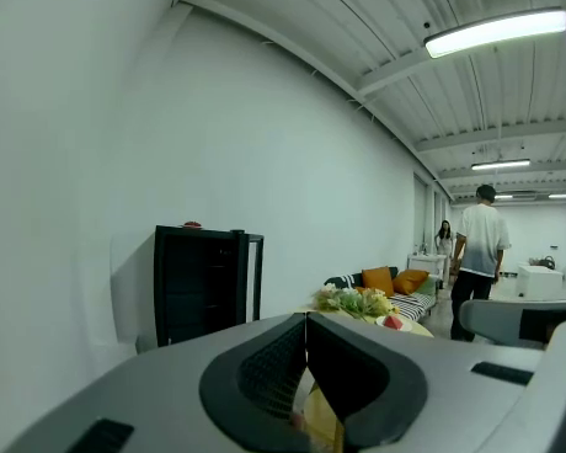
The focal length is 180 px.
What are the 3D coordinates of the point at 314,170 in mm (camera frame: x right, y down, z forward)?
(273, -499, 1593)

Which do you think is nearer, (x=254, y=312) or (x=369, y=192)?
(x=254, y=312)

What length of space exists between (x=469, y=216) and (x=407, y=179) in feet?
6.065

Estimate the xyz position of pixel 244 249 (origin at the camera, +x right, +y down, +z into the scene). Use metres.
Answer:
(-0.176, 0.103, 0.838)

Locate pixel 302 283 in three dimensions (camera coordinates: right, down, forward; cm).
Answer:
(15.5, 48.2, 152.0)

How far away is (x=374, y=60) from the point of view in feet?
4.580

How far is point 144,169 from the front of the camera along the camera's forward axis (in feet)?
2.997

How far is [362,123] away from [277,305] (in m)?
2.291

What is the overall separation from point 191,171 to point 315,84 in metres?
1.528

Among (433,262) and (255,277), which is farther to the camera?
(433,262)

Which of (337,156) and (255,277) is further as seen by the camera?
(337,156)

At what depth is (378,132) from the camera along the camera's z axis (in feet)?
7.446

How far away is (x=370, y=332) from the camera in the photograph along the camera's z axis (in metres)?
0.076

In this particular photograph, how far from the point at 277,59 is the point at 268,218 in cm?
145.4

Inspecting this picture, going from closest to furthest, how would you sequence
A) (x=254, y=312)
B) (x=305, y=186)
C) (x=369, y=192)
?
(x=254, y=312) → (x=305, y=186) → (x=369, y=192)

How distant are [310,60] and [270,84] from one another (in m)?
0.529

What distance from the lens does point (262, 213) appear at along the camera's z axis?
1327mm

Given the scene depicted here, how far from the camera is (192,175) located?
106.6cm

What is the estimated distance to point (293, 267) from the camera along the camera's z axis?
1.472 meters

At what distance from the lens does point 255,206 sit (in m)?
1.295

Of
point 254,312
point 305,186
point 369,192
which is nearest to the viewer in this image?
point 254,312

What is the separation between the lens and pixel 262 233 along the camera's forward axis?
132.8cm

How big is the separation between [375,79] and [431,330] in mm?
2872
